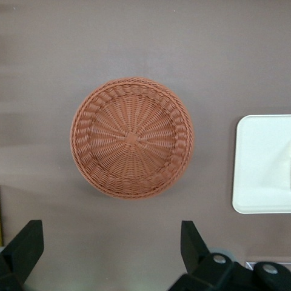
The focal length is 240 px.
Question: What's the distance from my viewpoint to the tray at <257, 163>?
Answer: 635 millimeters

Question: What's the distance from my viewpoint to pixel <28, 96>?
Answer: 583 millimeters

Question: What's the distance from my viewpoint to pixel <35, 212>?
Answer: 635 millimeters

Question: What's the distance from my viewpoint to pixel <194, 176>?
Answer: 637 millimeters

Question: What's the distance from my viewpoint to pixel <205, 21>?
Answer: 575 millimeters

